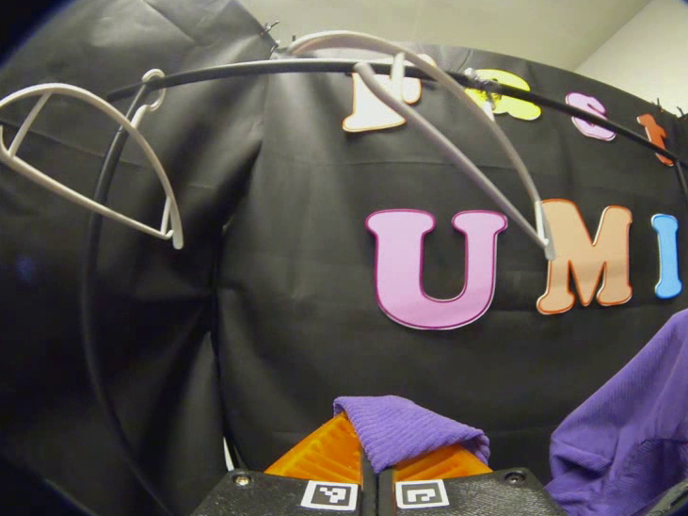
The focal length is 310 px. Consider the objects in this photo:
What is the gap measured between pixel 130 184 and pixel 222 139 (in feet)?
0.935

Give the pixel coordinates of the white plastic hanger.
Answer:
(448, 129)

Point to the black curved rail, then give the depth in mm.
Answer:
(218,72), 227 mm

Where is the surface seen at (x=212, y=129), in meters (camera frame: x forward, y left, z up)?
(0.556, 0.293, 0.314)

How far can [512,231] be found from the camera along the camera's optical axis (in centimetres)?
57.3

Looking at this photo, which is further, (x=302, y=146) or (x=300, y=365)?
(x=302, y=146)

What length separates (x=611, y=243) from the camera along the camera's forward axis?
1.663ft

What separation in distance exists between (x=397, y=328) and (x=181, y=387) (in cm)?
47.3

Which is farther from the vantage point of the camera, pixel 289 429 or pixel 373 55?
pixel 373 55

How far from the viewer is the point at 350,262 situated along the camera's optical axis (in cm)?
63.4

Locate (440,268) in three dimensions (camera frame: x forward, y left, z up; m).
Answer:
(0.607, -0.203, -0.026)

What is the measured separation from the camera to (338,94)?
2.327 ft

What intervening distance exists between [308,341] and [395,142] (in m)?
0.543

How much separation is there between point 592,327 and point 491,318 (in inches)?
10.75

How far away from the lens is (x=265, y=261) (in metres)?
0.630

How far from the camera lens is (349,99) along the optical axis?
0.699 metres

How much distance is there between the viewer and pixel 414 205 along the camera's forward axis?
635 millimetres

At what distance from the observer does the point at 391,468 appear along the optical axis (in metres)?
0.076

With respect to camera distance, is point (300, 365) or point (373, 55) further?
point (373, 55)

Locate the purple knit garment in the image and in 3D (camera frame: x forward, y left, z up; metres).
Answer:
[404, 428], at (0.099, -0.022, -0.077)
